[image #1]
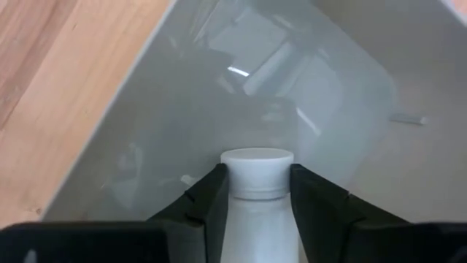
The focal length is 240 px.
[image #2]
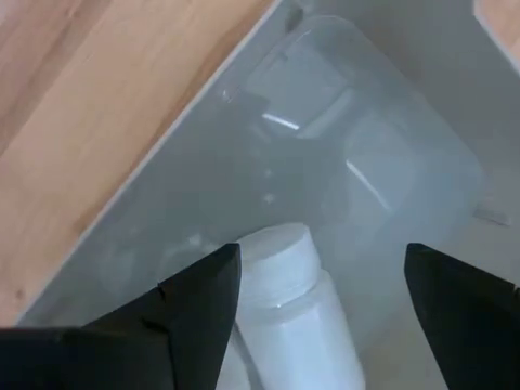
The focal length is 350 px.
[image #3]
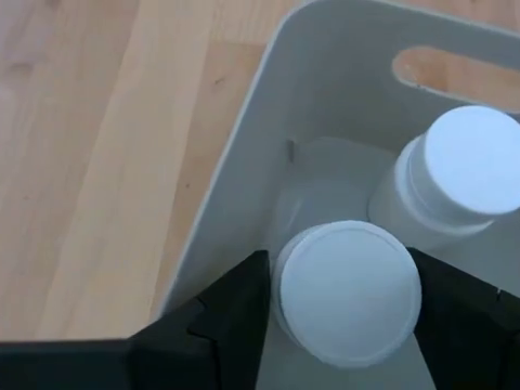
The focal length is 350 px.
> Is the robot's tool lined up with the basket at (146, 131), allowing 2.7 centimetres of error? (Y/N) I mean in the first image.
N
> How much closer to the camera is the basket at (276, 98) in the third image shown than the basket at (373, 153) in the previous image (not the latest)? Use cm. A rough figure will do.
2 centimetres
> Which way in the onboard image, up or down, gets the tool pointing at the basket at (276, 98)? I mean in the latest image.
Up
